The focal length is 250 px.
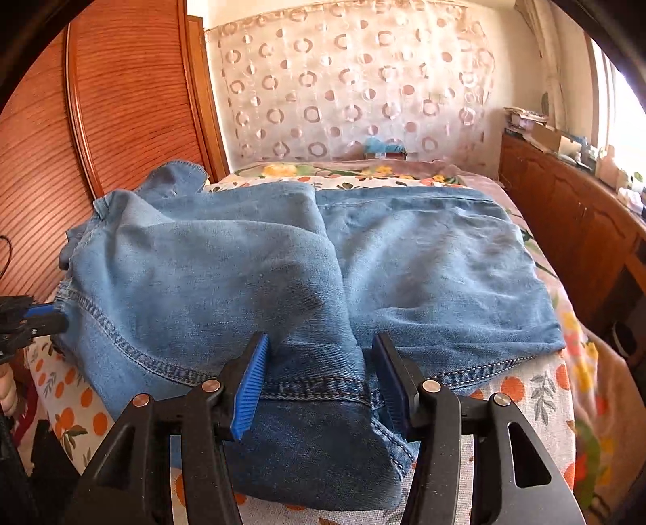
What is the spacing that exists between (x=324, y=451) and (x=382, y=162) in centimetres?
134.0

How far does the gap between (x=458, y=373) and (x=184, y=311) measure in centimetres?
16.8

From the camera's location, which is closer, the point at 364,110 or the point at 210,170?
the point at 210,170

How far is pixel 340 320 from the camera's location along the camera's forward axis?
12.5 centimetres

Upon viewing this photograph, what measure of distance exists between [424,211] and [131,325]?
29.9 centimetres

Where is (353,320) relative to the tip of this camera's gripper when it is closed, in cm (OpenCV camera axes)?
(1.9, -0.8, 2.6)

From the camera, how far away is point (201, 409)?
62 millimetres

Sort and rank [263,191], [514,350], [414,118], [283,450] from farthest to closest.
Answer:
1. [414,118]
2. [263,191]
3. [514,350]
4. [283,450]

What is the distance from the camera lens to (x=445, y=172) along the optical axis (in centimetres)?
108.2

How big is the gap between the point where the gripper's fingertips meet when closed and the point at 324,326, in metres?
0.015

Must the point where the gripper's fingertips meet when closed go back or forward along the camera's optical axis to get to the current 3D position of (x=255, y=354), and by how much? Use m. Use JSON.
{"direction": "back", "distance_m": 0.033}

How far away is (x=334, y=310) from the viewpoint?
0.129 m

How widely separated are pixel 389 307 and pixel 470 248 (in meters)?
0.112

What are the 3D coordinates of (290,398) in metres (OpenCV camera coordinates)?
(-0.013, 0.053, 0.099)

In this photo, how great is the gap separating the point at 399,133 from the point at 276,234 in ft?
6.324

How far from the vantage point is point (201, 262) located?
0.543ft

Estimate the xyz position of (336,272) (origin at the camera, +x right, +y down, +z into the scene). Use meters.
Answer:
(0.009, -0.002, 0.156)

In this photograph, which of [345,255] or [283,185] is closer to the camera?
[345,255]

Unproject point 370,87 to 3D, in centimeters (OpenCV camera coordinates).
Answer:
(36.6, -140.3, 145.7)

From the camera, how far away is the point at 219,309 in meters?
0.143

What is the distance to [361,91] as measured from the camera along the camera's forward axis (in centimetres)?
149.5

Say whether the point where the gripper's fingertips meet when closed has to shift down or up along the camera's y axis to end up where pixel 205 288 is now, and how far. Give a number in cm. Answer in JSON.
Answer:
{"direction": "up", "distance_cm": 2.8}

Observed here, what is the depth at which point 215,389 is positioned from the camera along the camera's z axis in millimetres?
71

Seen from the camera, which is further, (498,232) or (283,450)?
(498,232)

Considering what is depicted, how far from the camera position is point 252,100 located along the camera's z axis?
1.668 m

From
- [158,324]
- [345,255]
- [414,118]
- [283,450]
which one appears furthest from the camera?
[414,118]

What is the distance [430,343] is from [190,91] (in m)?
1.442
